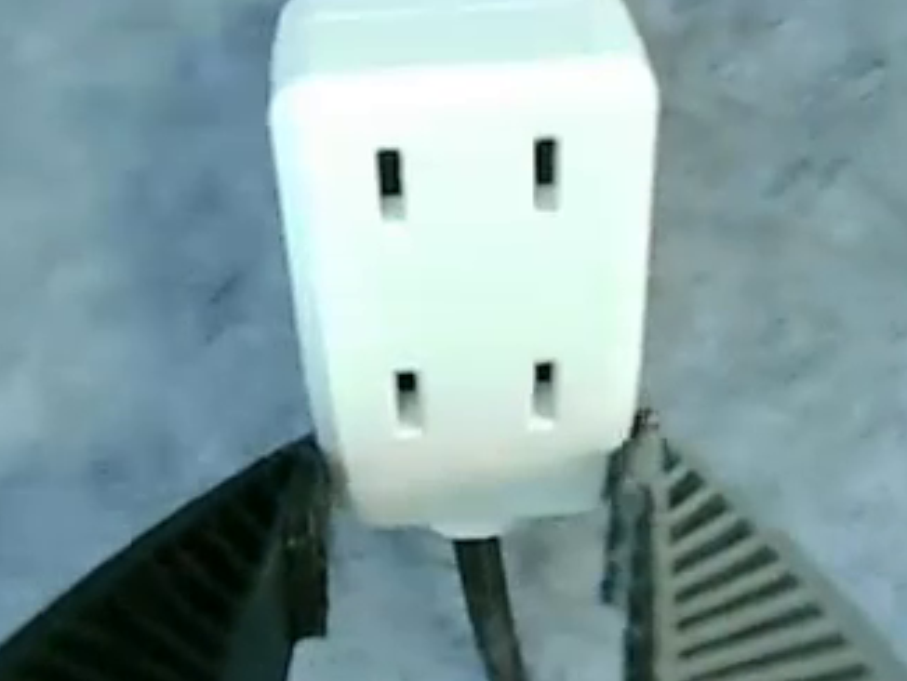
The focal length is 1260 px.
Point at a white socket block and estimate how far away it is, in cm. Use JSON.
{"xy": [464, 121], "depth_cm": 10.2}
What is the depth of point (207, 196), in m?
0.125
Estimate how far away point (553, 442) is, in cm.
12.5
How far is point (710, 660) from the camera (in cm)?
9.4
